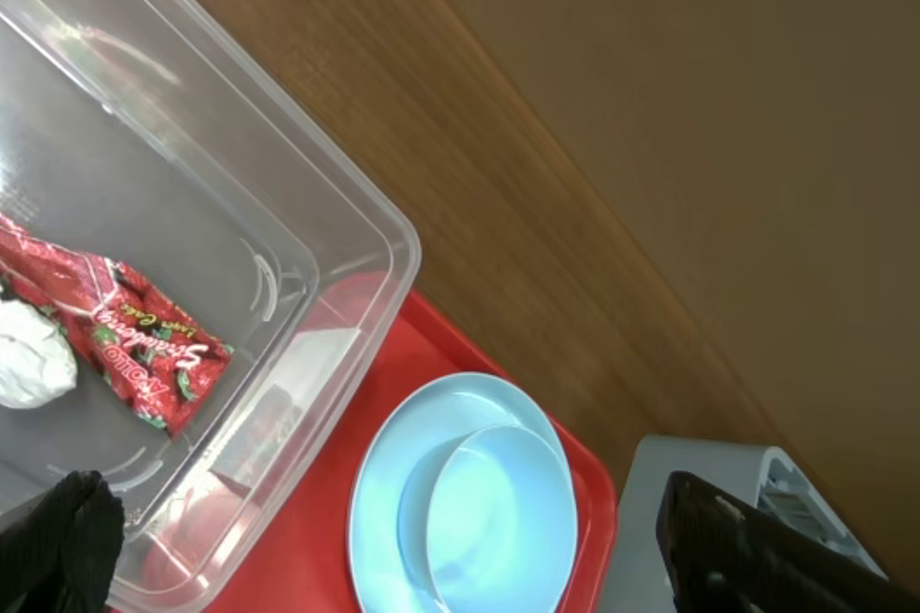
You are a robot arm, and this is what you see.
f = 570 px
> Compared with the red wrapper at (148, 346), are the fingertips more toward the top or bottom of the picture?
bottom
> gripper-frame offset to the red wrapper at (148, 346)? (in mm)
left: 117 millimetres, down: 67 millimetres and forward: 164 millimetres
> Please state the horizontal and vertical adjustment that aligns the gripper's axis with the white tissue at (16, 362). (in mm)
left: 149 millimetres and down: 48 millimetres
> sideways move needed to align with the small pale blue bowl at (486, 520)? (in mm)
right: 66 millimetres
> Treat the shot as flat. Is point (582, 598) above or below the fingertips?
below
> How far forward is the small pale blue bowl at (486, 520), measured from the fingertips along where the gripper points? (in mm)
roughly 208 millimetres
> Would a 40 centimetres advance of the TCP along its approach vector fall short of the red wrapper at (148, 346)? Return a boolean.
false
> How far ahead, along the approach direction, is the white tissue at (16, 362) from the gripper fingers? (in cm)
roughly 12.0 centimetres
